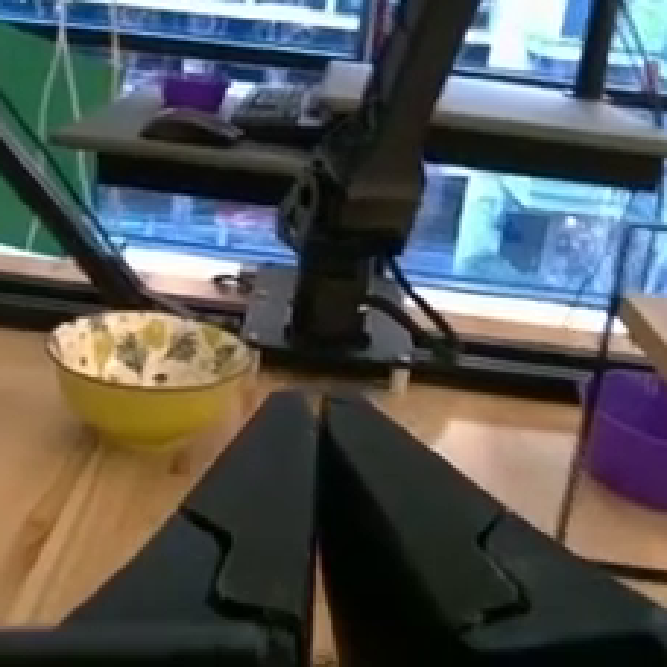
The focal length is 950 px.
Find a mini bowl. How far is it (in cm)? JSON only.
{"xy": [127, 399], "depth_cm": 53.1}
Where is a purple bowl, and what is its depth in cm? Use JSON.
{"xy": [659, 463], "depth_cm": 54.7}
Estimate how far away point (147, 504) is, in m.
0.502
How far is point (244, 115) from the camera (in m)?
1.258
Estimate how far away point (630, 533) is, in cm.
52.4
